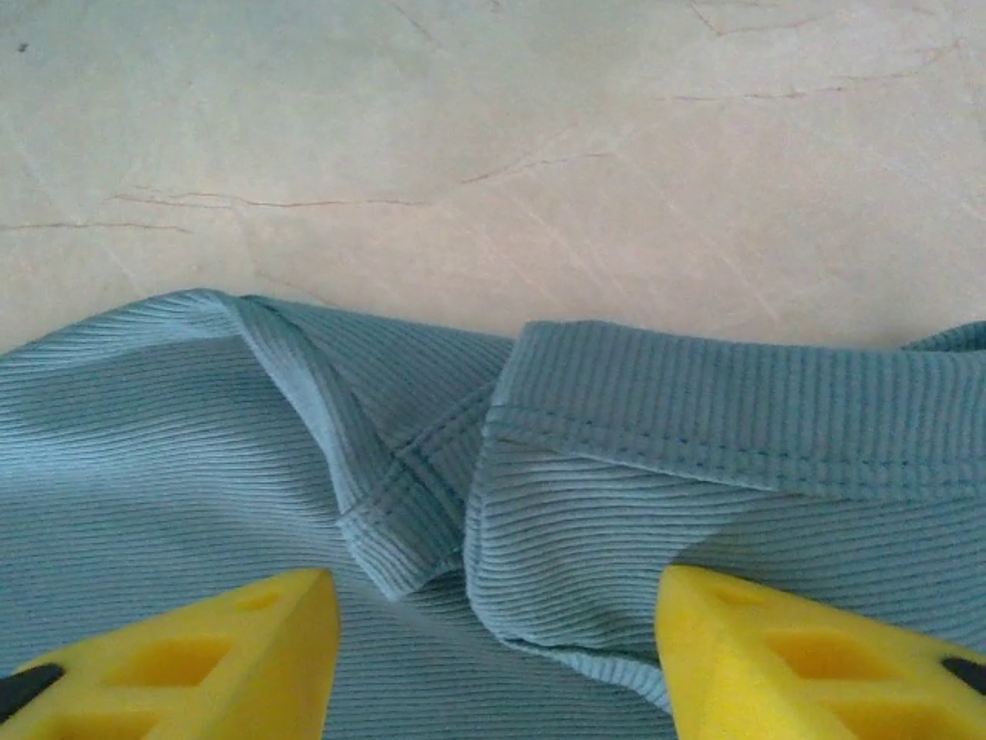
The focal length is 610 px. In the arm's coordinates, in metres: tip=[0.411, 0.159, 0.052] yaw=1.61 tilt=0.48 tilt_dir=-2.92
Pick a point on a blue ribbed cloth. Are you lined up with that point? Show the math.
Blue ribbed cloth: pixel (498, 494)
Spot straight below the gripper: (496, 596)
Gap right in the picture ≈ 0.002 m
Gap up in the picture ≈ 0.018 m
Picture right, in the arm's axes = (cos(yaw), sin(yaw)) = (cos(1.61), sin(1.61)) = (-0.039, 0.999)
Picture up, in the arm's axes = (-sin(yaw), cos(yaw)) = (-0.999, -0.039)
Move = gap right * picture right + gap up * picture up = 0.002 * (-0.039, 0.999) + 0.018 * (-0.999, -0.039) = (-0.018, 0.001) m
Target = tip + move = (0.411, 0.159) + (-0.018, 0.001) = (0.393, 0.160) m
Distance to move = sqrt((-0.018)^2 + 0.001^2) = 0.018 m
Lined up (within 0.02 m)? 0.018 < 0.02, so yes
